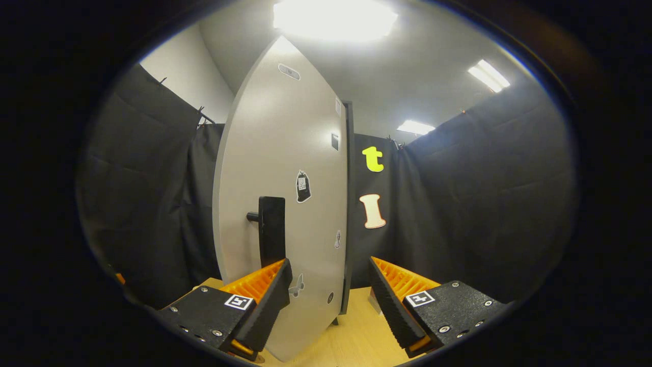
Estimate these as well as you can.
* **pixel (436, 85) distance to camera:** 1485 millimeters
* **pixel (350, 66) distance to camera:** 1526 millimeters
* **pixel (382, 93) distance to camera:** 1991 millimeters
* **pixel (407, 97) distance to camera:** 1959 millimeters
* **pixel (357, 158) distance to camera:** 1231 millimeters
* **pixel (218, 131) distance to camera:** 967 millimeters
